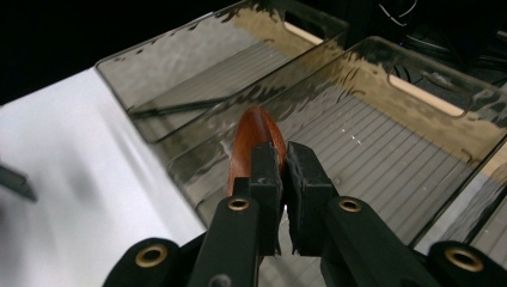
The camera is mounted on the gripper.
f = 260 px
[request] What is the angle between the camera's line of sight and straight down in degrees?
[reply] 37
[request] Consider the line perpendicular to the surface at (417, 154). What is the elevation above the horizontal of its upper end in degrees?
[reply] 90
